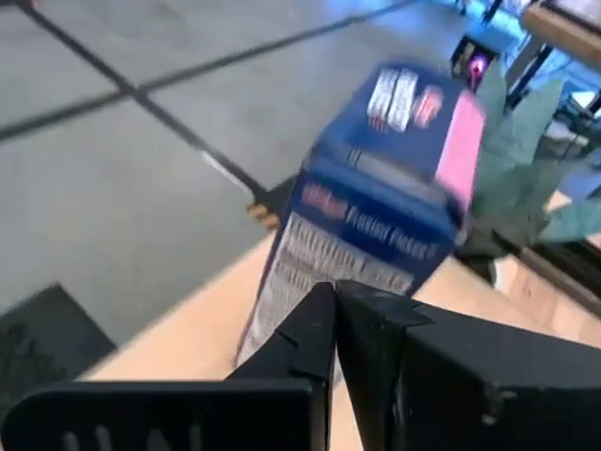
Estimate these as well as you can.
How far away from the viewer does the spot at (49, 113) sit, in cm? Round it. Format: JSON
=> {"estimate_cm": 166}
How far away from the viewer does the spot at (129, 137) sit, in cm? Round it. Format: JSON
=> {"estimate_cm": 170}
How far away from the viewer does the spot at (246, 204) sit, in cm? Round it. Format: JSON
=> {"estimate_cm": 162}
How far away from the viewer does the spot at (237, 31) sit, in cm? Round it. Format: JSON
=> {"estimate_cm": 256}
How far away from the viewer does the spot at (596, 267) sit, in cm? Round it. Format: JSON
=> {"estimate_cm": 55}
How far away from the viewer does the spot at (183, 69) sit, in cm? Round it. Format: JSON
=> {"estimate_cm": 210}
